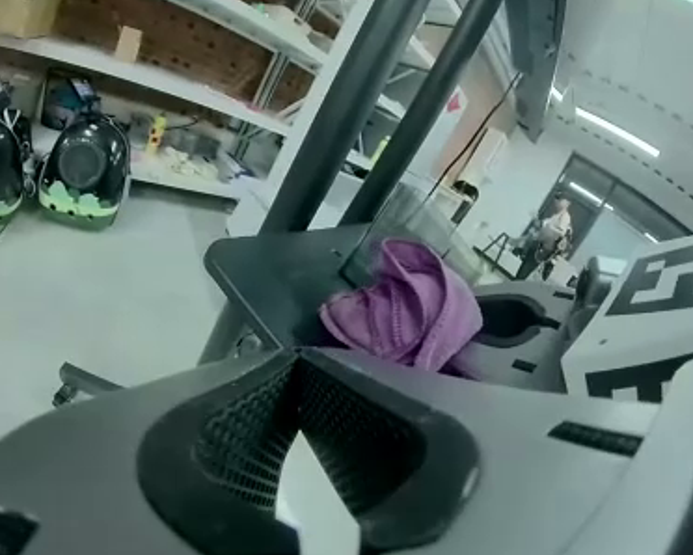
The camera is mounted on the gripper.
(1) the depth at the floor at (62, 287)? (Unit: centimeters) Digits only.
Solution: 58.8
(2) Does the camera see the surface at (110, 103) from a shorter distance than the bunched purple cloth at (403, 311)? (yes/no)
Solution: No
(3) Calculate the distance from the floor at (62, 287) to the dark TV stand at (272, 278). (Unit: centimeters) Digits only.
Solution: 86.4
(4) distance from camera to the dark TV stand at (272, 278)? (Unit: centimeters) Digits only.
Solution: 20.2
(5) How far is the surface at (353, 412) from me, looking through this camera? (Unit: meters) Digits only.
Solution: 0.090
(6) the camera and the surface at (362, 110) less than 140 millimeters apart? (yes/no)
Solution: No
